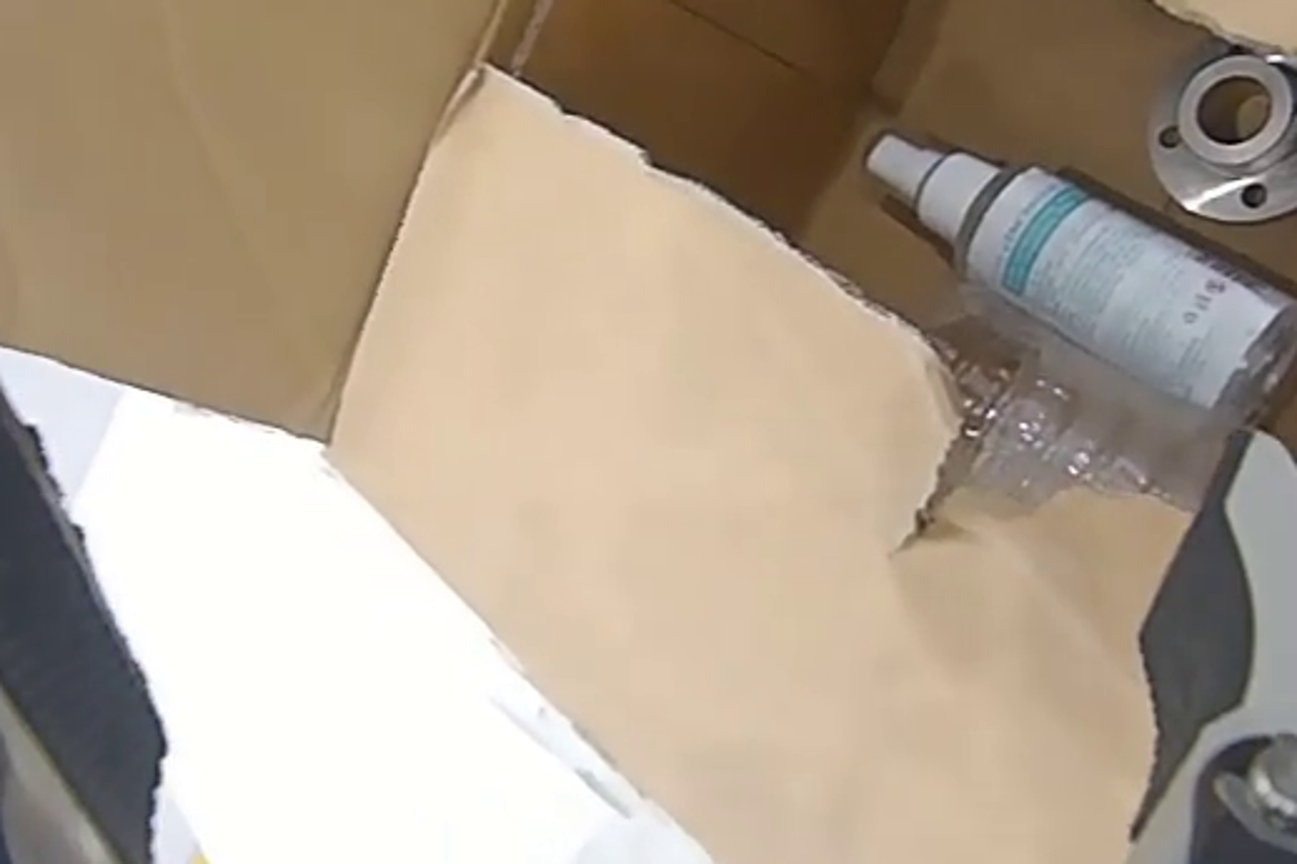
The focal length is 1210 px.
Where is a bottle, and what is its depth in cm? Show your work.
Pixel: (1050, 249)
Opposite edges: (1044, 330), (1113, 204)
Size in pixels = √((1113 - 1044)² + (330 - 204)²) = 144 px
Real size ≈ 3.9 cm
Depth = focal length × real size / size in pixels = 1210 × 3.9 / 144 = 32.8 cm
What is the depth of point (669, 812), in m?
0.259
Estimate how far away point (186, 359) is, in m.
0.336
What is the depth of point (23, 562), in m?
0.107
